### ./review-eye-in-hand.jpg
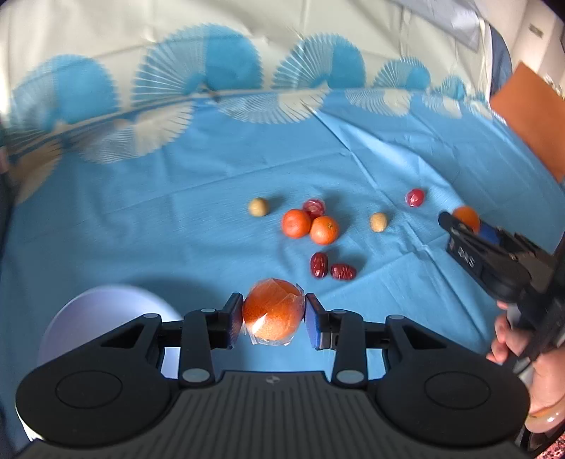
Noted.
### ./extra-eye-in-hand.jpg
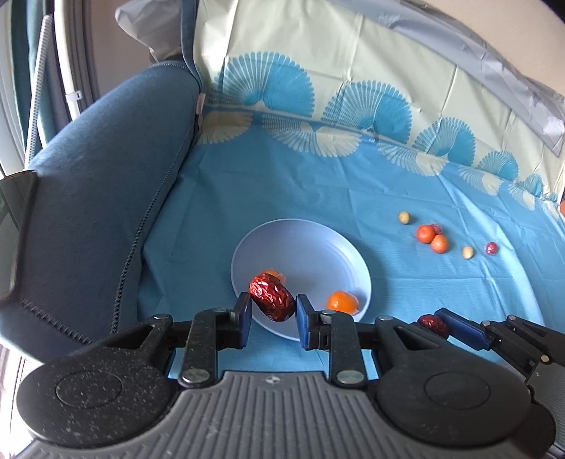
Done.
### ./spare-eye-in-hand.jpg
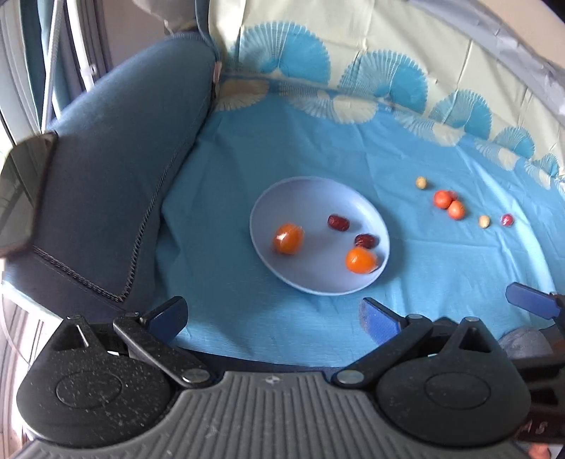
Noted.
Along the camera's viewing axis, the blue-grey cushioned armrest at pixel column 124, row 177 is 264 mm out.
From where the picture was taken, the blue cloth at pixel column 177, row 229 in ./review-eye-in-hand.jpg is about 326 mm away.
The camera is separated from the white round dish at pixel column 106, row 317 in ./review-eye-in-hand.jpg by 237 mm.
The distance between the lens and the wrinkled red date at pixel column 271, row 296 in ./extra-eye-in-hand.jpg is 143 mm.
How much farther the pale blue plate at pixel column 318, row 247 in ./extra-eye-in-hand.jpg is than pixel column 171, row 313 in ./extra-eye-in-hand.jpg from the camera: 109 mm.
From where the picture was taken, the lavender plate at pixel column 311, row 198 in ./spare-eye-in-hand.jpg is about 399 mm away.
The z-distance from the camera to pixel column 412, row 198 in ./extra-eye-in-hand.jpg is 544 mm.
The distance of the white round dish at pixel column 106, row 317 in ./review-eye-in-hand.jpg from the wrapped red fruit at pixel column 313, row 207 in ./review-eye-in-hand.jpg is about 285 mm.
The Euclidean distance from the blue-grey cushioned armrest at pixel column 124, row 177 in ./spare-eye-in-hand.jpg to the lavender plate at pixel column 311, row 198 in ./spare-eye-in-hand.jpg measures 267 mm.
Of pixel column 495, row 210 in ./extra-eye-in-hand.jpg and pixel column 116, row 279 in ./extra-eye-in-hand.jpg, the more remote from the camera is pixel column 495, row 210 in ./extra-eye-in-hand.jpg.
